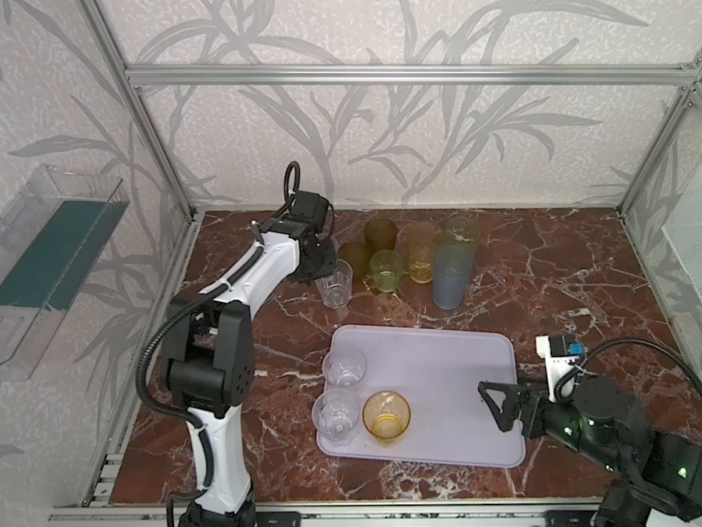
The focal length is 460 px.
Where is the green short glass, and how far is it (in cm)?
(387, 265), 107.2 cm
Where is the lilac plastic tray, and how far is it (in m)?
(441, 373), 0.967 m
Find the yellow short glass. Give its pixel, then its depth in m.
(387, 414), 0.869 m
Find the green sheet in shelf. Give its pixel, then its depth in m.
(72, 241), 0.676 m
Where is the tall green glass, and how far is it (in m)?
(463, 223), 1.270 m
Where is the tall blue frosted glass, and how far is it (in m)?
(454, 262), 1.035 m
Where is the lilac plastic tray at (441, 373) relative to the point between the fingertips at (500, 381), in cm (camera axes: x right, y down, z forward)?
-6.8, 4.9, 23.1
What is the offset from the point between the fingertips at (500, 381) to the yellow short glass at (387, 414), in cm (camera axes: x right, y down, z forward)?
-18.1, 10.0, 13.3
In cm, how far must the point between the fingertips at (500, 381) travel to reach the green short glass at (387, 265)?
42.0
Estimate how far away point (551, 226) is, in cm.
120.1
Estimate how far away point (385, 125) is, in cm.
109.3
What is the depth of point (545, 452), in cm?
84.8
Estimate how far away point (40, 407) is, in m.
0.764
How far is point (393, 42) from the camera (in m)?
0.942
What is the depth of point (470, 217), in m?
1.229
